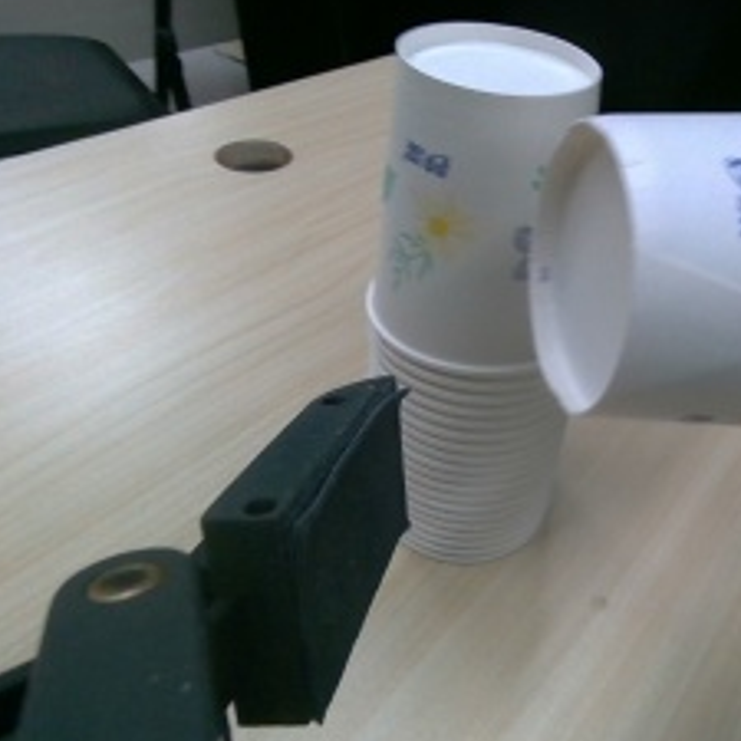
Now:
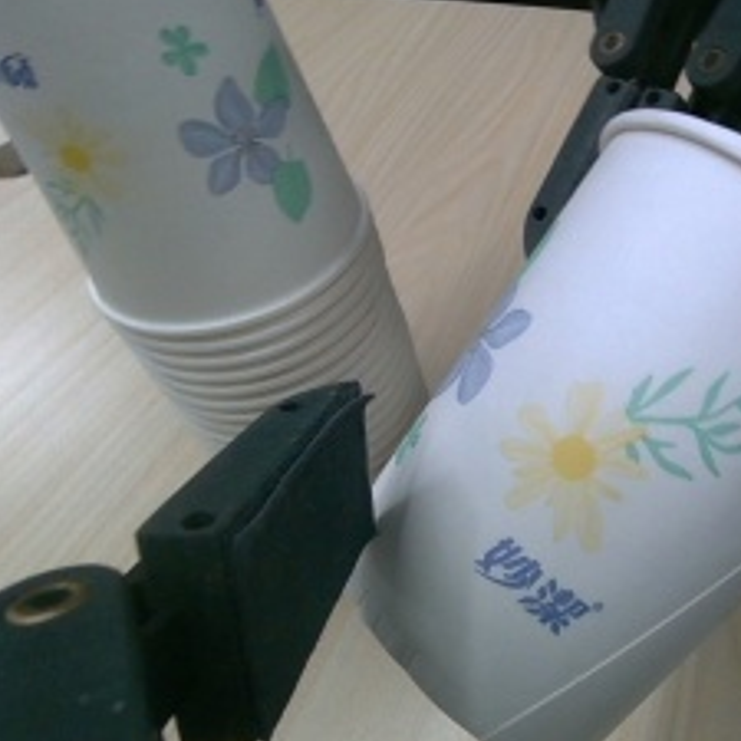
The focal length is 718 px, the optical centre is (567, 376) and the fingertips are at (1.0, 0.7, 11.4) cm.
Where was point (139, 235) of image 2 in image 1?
[447, 289]
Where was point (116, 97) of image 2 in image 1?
[491, 199]
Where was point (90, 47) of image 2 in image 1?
[494, 165]
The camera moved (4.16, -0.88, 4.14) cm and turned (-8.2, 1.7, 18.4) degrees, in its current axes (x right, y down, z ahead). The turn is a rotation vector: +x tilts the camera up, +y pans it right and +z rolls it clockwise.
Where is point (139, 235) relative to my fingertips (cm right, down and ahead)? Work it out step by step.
Same point in image 1: (447, 289)
Lens distortion: small
Corrected for the turn = (447, 289) rotated by (8.2, -1.7, -18.4) degrees = (383, 231)
Parallax in x = 383 - 139 = 244 px
Pixels from centre = 383 - 567 = -184 px
Depth = (focal length · move right - pixels from centre · move ahead) / parallax = (718 · 4.16 - (-184) · 4.14) / 244 = (2986.88 - (-761.76)) / 244 = 3748.64 / 244 = 15.4 cm
Right of the camera = (x - centre x) · depth / focal length = (139 - 567) · 15.4 / 718 = -9.2 cm
Down from the camera = (y - centre y) · depth / focal length = (235 - 376) · 15.4 / 718 = -3.0 cm
Offset = (right, down, depth) - fingertips = (-9.2, -3.0, 15.4) - (1.0, 0.7, 11.4) = (-10.2, -3.7, 4.0) cm
Between the fingers? no
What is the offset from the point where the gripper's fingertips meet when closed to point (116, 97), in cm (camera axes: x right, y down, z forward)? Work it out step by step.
Same point in image 1: (491, 199)
Lens distortion: small
Corrected for the turn = (491, 199) rotated by (8.2, -1.7, -18.4) degrees = (394, 125)
Parallax in x = 394 - 116 = 278 px
Pixels from centre = 394 - 567 = -173 px
Depth = (focal length · move right - pixels from centre · move ahead) / parallax = (718 · 4.16 - (-173) · 4.14) / 278 = (2986.88 - (-716.22)) / 278 = 3703.1 / 278 = 13.3 cm
Right of the camera = (x - centre x) · depth / focal length = (116 - 567) · 13.3 / 718 = -8.4 cm
Down from the camera = (y - centre y) · depth / focal length = (97 - 376) · 13.3 / 718 = -5.2 cm
Offset = (right, down, depth) - fingertips = (-8.4, -5.2, 13.3) - (1.0, 0.7, 11.4) = (-9.4, -5.9, 1.9) cm
Between the fingers? no
